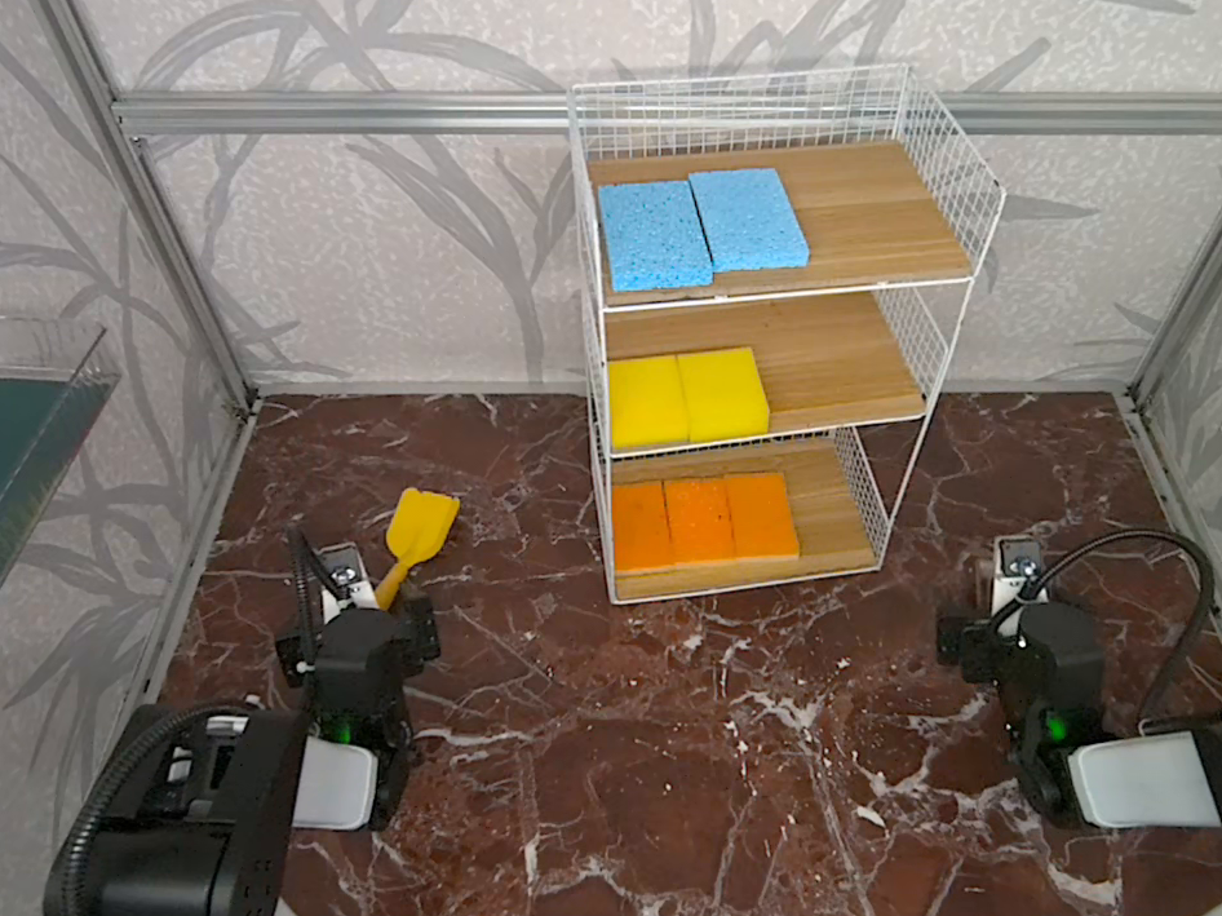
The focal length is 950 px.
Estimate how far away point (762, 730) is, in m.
0.942
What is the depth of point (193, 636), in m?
1.016
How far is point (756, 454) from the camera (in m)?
1.165
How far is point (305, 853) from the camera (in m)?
0.869
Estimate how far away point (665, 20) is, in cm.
91.9
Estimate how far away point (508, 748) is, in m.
0.929
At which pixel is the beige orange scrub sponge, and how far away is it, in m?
(655, 522), 1.068 m
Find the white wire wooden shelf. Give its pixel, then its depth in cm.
(780, 266), 74.2 cm
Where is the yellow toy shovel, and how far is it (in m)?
(421, 526), 1.092 m
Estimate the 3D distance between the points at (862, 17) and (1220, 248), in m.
0.509
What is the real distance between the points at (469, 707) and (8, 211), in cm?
61.8
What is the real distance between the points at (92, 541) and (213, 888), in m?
0.641
